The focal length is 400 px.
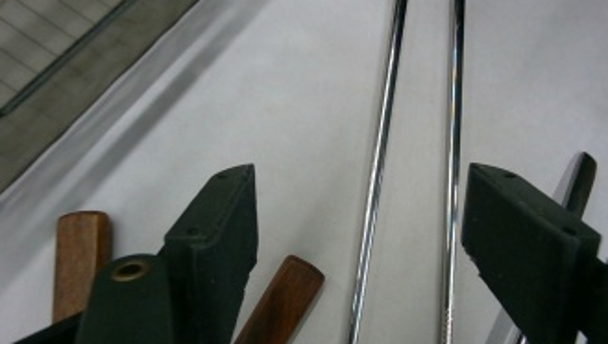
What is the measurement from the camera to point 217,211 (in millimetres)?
78

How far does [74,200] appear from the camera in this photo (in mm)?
153

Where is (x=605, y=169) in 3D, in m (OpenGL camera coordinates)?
(0.141, 0.001, -0.177)

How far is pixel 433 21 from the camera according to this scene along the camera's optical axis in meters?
0.193

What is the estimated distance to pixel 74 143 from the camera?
159 millimetres

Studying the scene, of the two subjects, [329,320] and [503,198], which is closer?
[503,198]

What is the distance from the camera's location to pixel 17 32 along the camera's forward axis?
4.50 inches

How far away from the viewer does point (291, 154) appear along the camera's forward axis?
166 millimetres

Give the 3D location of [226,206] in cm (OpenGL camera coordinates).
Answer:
(-1.5, -0.7, -8.0)

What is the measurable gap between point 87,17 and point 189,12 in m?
0.056

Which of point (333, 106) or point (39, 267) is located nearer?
point (39, 267)

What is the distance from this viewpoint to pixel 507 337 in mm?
151

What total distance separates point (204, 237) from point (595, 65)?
8.63 inches

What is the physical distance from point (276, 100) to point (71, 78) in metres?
0.075

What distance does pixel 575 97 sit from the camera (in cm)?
18.8

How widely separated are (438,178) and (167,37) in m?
0.133

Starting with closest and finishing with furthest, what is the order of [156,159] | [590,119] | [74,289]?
[74,289] → [156,159] → [590,119]

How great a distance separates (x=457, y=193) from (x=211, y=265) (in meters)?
0.128

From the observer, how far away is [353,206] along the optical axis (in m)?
0.162

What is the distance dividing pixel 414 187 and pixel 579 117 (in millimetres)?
94

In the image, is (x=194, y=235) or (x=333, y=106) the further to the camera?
(x=333, y=106)

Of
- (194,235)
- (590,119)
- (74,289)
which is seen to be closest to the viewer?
(194,235)

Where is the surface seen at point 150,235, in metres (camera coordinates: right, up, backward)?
(-0.056, -0.024, -0.152)
